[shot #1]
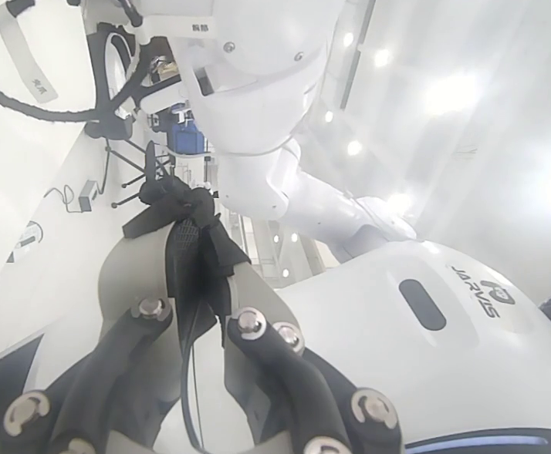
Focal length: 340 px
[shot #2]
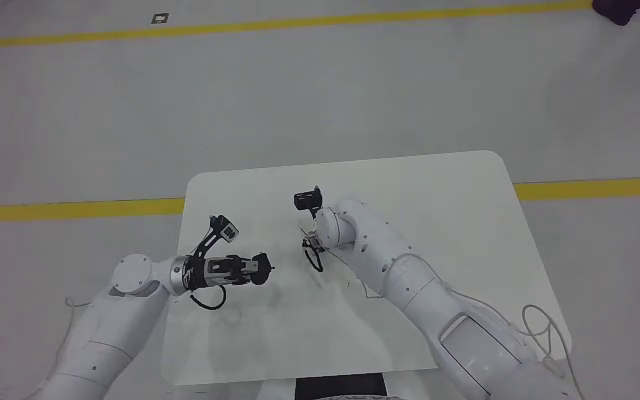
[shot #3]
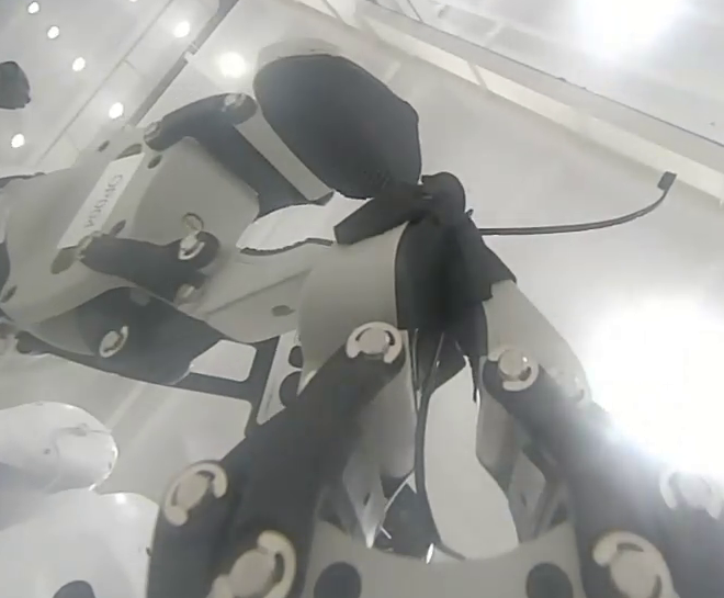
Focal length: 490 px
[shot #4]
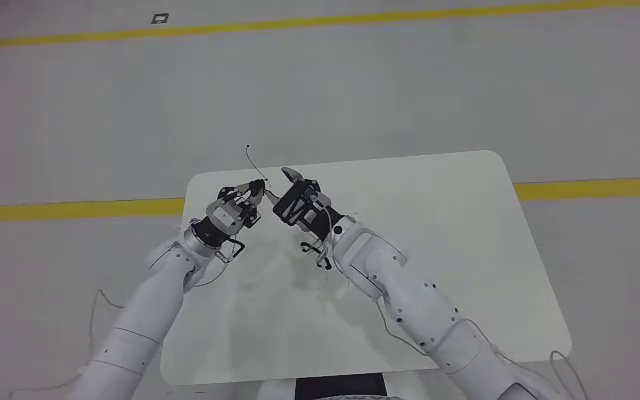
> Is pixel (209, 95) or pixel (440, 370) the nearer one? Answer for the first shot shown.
Pixel (209, 95), I think.
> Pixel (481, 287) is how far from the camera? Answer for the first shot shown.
It's about 16.7 in away.
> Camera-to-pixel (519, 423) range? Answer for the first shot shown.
The camera is 14.0 in from pixel (519, 423).
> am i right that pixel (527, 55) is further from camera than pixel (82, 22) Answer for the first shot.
yes
